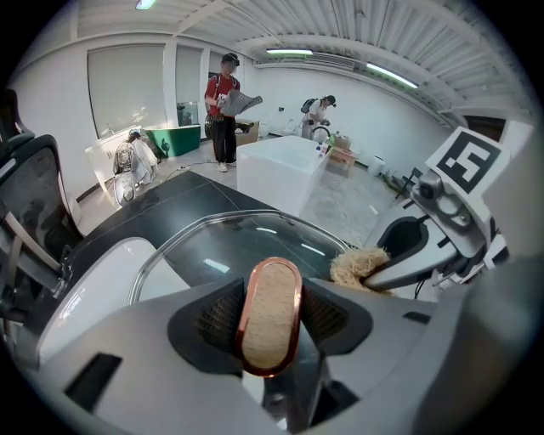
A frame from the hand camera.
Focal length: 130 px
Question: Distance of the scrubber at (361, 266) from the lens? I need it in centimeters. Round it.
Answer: About 10cm.

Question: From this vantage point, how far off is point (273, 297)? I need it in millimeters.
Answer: 74mm or so.

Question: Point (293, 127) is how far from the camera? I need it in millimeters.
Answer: Around 3607mm.

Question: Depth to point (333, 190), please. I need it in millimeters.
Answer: Looks like 1924mm.

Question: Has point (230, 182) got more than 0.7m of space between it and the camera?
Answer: Yes.

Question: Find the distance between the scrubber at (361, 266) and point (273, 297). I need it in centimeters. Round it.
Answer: Estimated: 9cm.

